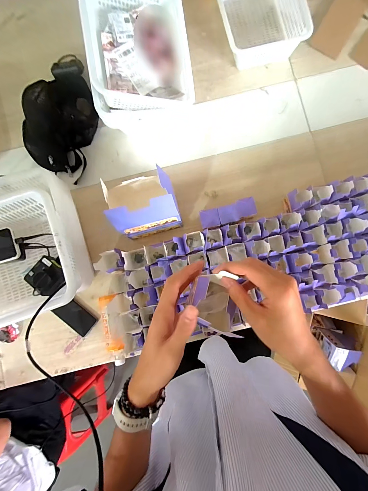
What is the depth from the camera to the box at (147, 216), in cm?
67.0
